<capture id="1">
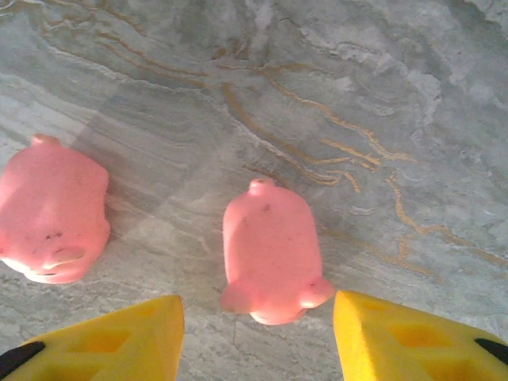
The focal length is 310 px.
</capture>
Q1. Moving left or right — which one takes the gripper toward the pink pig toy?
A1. left

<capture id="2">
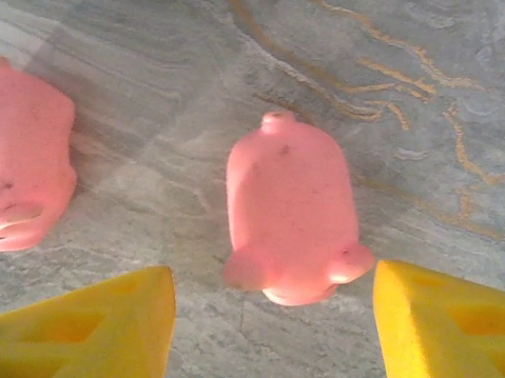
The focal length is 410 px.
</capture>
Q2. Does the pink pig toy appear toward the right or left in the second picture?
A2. left

